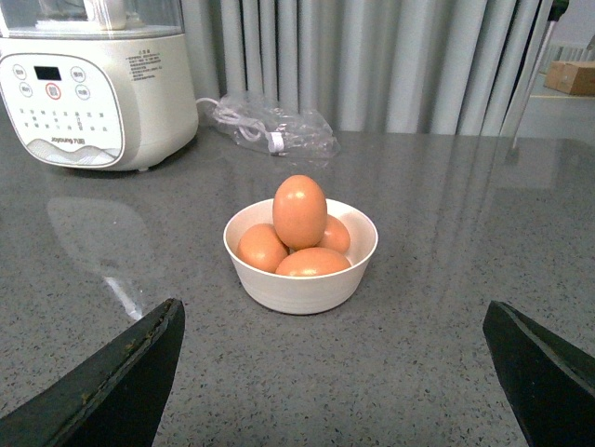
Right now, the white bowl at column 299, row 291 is 14.9 cm from the gripper tips.
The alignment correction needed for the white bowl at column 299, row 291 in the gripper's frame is 0.7 cm left and 9.1 cm down.
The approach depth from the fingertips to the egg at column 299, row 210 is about 16.3 cm.
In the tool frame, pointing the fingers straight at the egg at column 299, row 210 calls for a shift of 0.7 cm left and 5.4 cm down.
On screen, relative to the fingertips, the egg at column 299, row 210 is higher.
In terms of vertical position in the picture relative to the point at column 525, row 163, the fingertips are further down.
